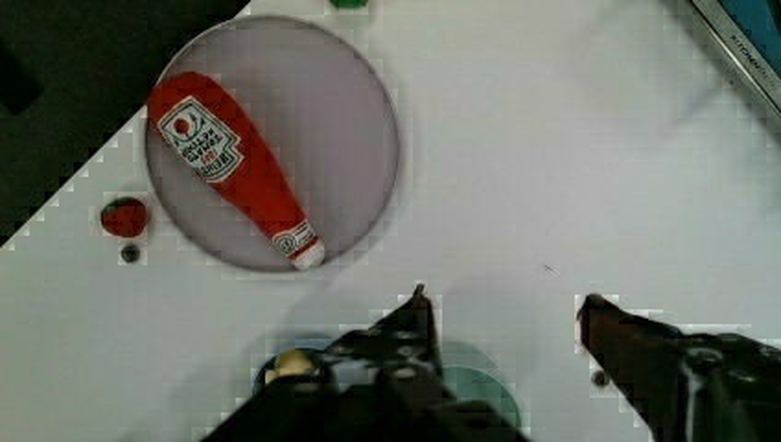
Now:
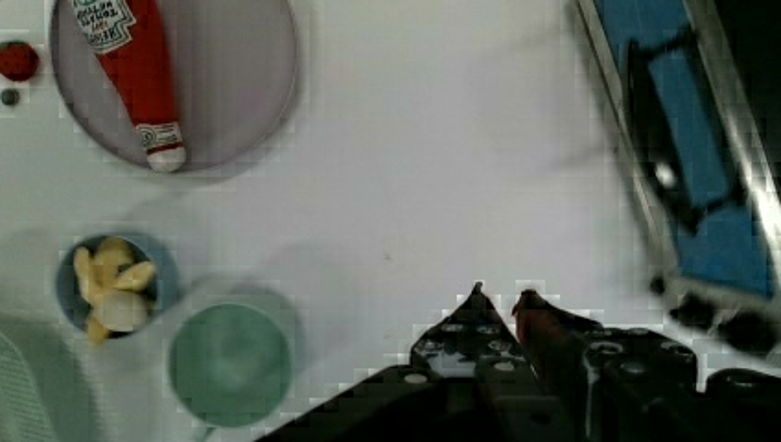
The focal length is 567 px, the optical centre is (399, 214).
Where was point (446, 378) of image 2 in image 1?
on the gripper
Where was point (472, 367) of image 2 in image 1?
on the gripper
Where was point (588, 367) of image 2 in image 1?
on the gripper
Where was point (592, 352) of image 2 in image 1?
on the gripper
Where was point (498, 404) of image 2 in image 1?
on the gripper
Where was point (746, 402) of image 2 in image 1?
on the gripper
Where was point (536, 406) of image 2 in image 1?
on the gripper
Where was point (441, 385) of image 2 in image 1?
on the gripper
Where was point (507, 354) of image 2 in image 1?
on the gripper
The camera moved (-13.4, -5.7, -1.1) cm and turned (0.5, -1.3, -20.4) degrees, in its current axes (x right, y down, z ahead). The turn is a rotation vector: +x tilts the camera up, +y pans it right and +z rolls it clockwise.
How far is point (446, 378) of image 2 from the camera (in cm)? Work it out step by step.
Match in image 1: it moves with the camera, so can't triangulate
Estimated depth ≈ 11.2 cm
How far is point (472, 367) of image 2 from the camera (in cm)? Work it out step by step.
Match in image 1: it moves with the camera, so can't triangulate
Estimated depth ≈ 11.3 cm
